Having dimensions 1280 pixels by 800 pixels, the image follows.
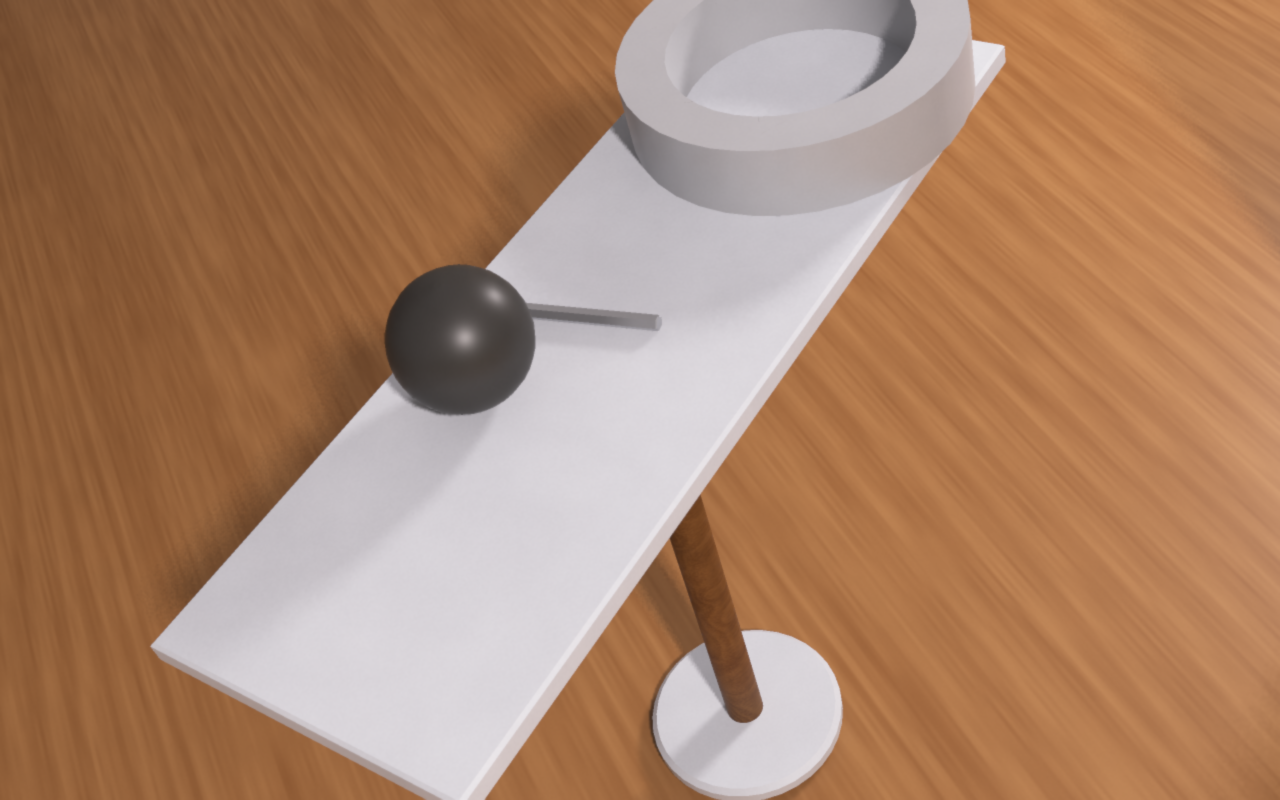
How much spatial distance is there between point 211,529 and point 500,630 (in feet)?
1.266

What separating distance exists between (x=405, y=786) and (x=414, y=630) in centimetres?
3.9

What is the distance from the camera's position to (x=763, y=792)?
0.563 metres

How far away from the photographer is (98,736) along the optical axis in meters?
0.655

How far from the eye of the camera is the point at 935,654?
594 millimetres

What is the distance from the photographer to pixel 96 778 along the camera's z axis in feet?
2.101

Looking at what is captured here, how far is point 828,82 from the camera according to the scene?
1.611ft

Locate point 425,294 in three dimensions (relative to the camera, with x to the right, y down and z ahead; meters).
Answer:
(-0.055, -0.027, 0.402)

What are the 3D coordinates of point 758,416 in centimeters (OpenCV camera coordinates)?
(5.3, 0.7, 69.6)

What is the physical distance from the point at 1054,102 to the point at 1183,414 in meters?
0.220

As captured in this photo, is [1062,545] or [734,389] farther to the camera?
[1062,545]

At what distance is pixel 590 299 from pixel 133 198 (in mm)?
560

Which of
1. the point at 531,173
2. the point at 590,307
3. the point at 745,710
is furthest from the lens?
the point at 531,173

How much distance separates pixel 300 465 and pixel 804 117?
0.377 m

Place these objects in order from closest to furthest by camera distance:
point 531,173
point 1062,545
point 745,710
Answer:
point 745,710 < point 1062,545 < point 531,173

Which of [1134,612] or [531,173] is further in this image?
[531,173]

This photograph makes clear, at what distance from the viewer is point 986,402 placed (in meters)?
0.673

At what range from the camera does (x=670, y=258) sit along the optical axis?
17.75 inches

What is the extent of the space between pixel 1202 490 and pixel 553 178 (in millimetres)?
385

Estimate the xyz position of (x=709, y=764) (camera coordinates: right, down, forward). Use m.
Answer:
(0.025, 0.133, 0.574)

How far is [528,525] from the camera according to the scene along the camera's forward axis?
1.292 ft

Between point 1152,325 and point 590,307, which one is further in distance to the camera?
point 1152,325

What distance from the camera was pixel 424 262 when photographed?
821 mm
